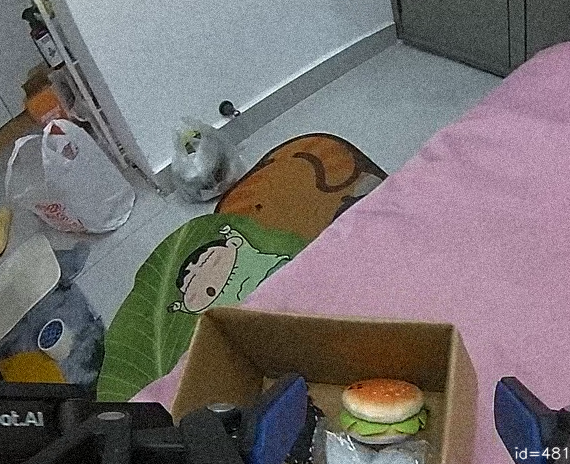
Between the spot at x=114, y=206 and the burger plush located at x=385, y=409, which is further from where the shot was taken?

the spot at x=114, y=206

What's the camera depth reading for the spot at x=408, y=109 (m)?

1.35 meters

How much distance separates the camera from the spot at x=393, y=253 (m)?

0.41 meters

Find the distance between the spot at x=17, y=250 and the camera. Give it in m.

1.46 meters

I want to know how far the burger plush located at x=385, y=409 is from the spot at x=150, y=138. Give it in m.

1.19 meters

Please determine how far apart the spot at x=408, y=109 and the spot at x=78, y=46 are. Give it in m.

0.92 meters

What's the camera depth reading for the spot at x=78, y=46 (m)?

1.18 meters

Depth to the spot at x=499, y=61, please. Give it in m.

1.33 meters

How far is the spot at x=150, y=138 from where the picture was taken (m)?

1.32 meters

